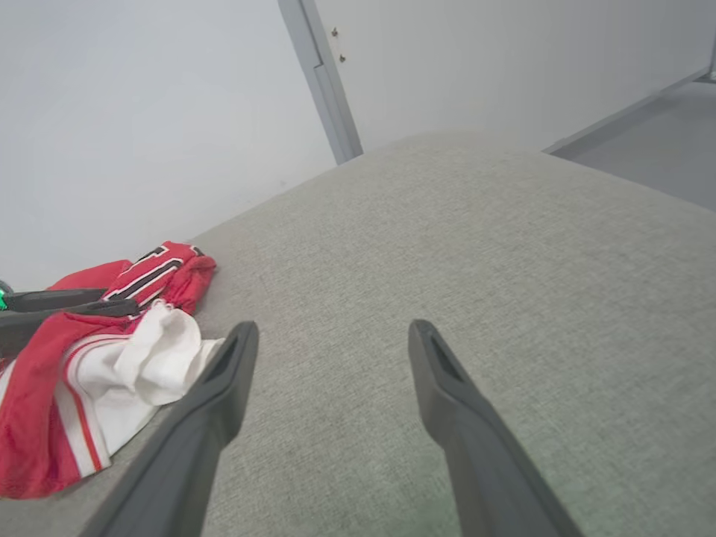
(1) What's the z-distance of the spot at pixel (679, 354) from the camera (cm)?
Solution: Close to 17.7 centimetres.
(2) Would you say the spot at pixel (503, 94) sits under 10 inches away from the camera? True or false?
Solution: false
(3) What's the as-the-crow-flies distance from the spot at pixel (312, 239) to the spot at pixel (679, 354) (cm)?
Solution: approx 25.1 centimetres
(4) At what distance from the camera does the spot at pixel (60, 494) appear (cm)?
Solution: Roughly 20.2 centimetres.
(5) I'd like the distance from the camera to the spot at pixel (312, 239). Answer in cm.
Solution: That's 33.1 centimetres.
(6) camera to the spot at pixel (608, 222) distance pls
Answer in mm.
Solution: Looks like 257 millimetres.
